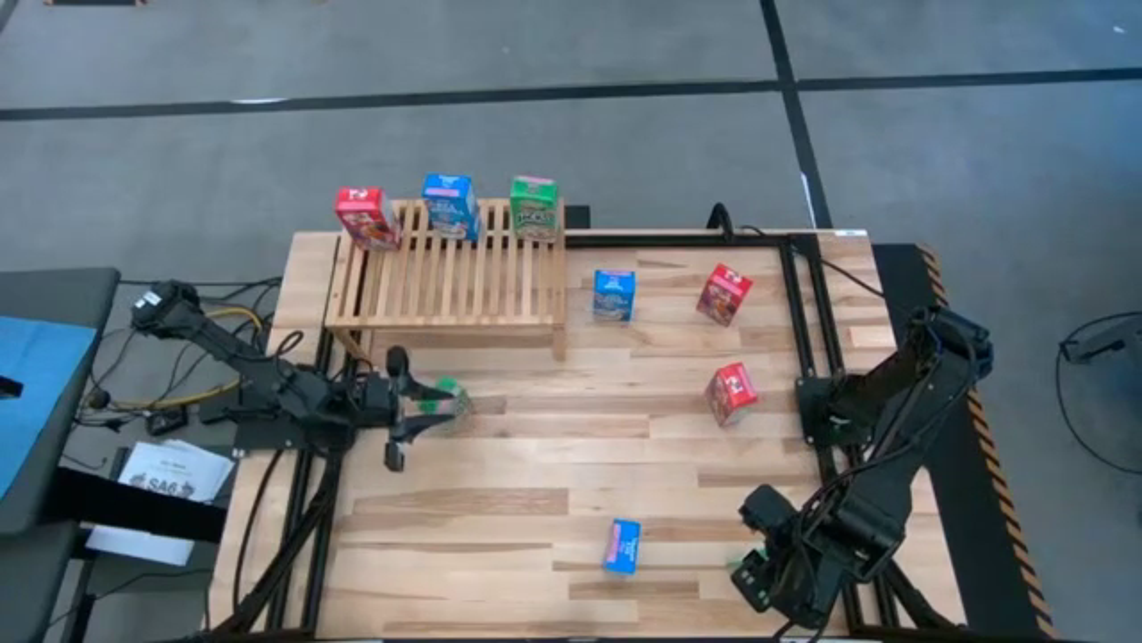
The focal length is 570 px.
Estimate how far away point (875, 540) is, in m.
0.575
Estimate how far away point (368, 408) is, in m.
0.777
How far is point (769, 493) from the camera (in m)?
0.742
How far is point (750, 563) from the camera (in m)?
0.710
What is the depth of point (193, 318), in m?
0.823
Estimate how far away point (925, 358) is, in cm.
63.8
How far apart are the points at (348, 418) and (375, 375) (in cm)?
8.7
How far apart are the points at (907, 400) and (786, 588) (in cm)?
24.4
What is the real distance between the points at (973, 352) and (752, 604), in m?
0.396
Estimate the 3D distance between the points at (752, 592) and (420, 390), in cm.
52.9
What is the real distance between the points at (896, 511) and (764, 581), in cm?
19.8
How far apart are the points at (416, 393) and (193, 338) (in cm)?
32.4
